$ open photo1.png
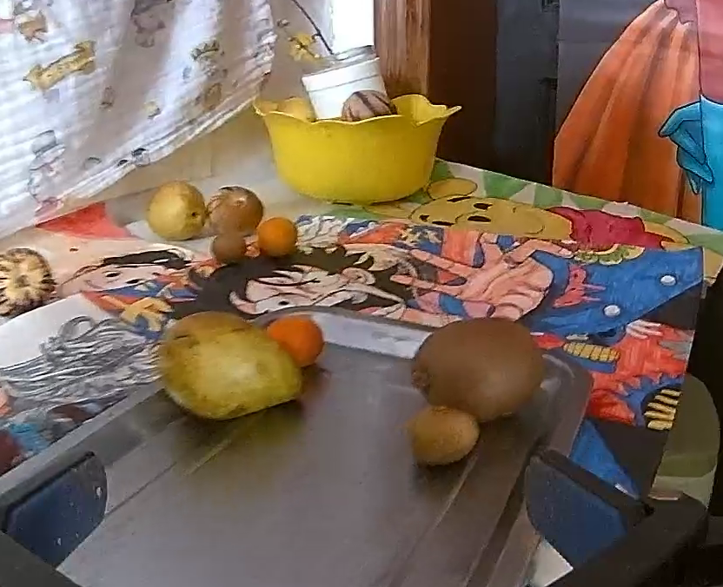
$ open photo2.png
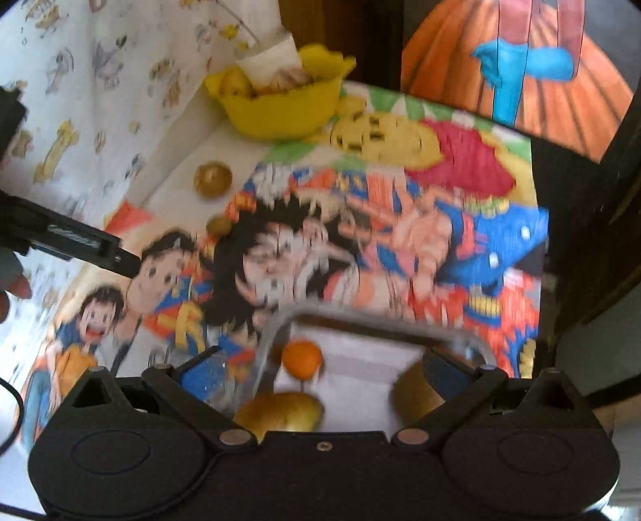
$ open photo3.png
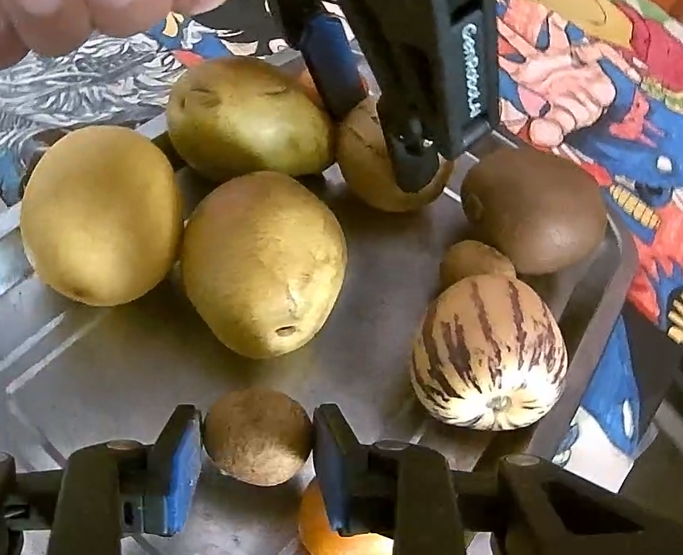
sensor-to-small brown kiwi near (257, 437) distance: 12.8 centimeters
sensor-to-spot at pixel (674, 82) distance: 43.2 centimeters
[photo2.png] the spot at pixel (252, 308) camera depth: 27.5 centimeters
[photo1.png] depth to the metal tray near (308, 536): 23.4 centimeters
